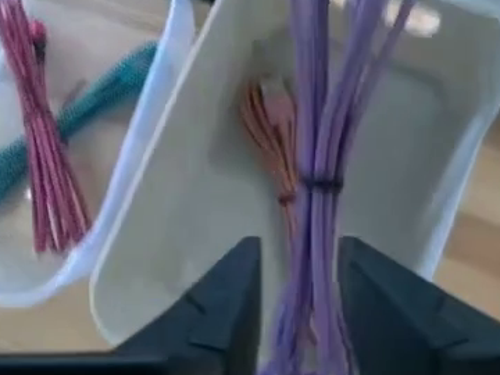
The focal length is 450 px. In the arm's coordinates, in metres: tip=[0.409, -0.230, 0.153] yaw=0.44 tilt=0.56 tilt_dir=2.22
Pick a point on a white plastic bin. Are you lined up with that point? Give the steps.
White plastic bin: at (200, 204)
Where the gripper would land: (315, 256)
Gap right in the picture ≈ -0.067 m
Gap up in the picture ≈ 0.029 m
Picture right, in the arm's axes = (cos(yaw), sin(yaw)) = (cos(0.44), sin(0.44)) = (0.905, 0.426)
Picture up, in the arm's axes = (-sin(yaw), cos(yaw)) = (-0.426, 0.905)
Move = gap right * picture right + gap up * picture up = -0.067 * (0.905, 0.426) + 0.029 * (-0.426, 0.905) = (-0.073, -0.002) m
Target = tip + move = (0.409, -0.230) + (-0.073, -0.002) = (0.336, -0.232) m
Distance to move = sqrt((-0.073)^2 + (-0.002)^2) = 0.073 m
Lined up (within 0.02 m)? 0.073 >= 0.02, so no
